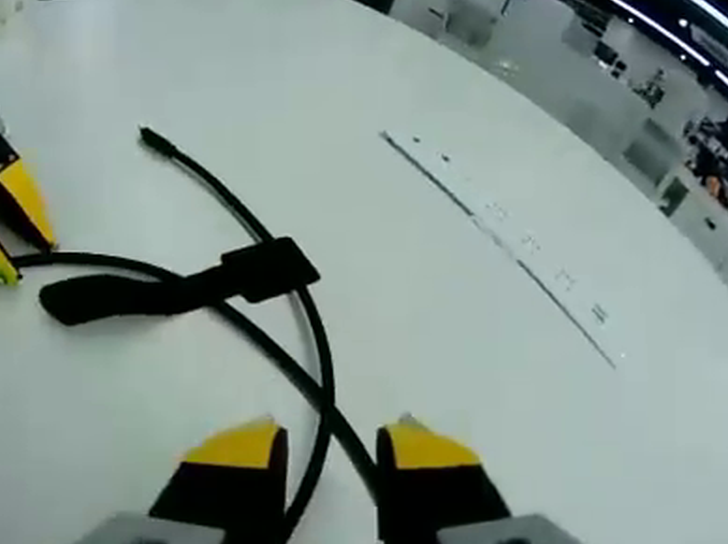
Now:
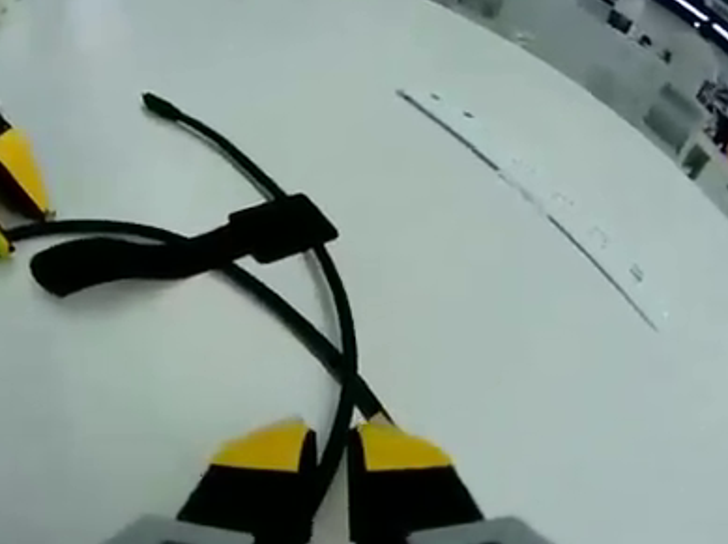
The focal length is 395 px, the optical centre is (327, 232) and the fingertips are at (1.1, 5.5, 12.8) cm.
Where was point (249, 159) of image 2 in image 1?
[238, 200]
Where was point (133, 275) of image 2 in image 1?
[134, 311]
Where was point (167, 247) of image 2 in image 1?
[164, 285]
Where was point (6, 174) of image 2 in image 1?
[15, 205]
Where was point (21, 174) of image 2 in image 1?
[29, 206]
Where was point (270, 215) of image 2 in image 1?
[259, 258]
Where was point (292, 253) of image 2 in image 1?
[278, 294]
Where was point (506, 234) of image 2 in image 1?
[475, 278]
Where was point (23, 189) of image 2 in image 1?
[31, 221]
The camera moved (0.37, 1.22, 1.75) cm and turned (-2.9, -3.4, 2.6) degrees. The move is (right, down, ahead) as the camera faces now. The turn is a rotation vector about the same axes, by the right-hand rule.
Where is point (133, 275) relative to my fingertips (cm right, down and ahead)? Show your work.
Match in image 1: (134, 311)
Lens distortion: too large to triangulate
Depth ~ 14.2 cm
Right of the camera ~ -7.7 cm
Down from the camera ~ 1.7 cm
Offset = (right, down, depth) - fingertips = (-7.7, 1.7, 14.2) - (1.1, 5.5, 12.8) = (-8.8, -3.8, 1.4) cm
If I closed now, would that point be between the fingertips? no
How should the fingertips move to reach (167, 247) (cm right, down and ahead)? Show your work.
Match in image 1: (164, 285)
Lens distortion: too large to triangulate
Depth ~ 15.6 cm
Right of the camera ~ -6.7 cm
Down from the camera ~ 0.6 cm
Offset = (right, down, depth) - fingertips = (-6.7, 0.6, 15.6) - (1.1, 5.5, 12.8) = (-7.8, -4.9, 2.8) cm
If I closed now, would that point be between the fingertips? no
